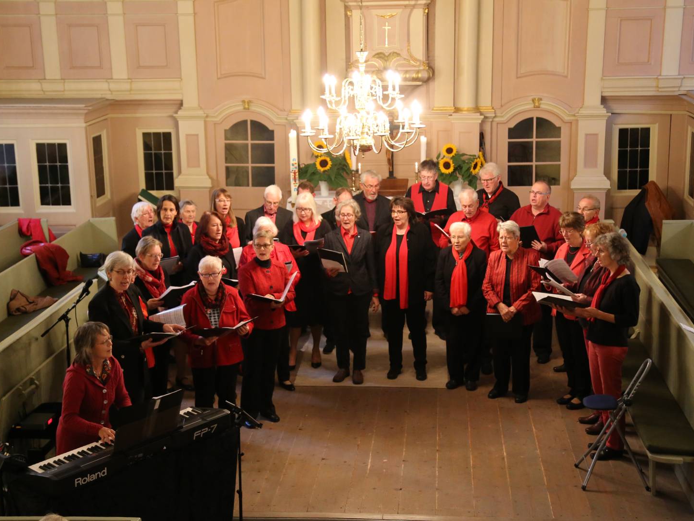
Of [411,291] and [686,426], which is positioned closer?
[686,426]

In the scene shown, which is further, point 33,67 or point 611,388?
point 33,67

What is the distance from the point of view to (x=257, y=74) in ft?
34.8

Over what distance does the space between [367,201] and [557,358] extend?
2087mm

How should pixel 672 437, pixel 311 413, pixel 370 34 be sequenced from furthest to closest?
1. pixel 370 34
2. pixel 311 413
3. pixel 672 437

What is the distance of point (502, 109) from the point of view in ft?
34.1

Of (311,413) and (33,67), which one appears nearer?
(311,413)

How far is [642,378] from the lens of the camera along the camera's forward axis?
5.33 meters

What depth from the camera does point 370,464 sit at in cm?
562

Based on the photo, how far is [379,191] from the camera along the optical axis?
9359 millimetres

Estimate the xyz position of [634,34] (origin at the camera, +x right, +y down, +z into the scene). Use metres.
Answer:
(3.31, -2.59, 10.05)

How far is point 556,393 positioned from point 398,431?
138cm

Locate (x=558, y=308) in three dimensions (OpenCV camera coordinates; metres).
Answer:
(1.41, 0.32, 5.83)

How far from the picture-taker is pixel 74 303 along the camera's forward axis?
5.96m

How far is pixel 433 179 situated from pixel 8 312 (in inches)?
153

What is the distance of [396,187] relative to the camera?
998cm

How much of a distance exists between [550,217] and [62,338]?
3956mm

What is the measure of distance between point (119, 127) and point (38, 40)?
1393 mm

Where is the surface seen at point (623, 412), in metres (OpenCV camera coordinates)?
(1.68, 0.92, 5.31)

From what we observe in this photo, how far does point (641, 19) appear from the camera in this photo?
9.99 m

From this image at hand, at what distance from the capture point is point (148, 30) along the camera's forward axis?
34.8 ft

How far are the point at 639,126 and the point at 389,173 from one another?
307cm

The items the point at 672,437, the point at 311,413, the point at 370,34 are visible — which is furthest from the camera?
the point at 370,34
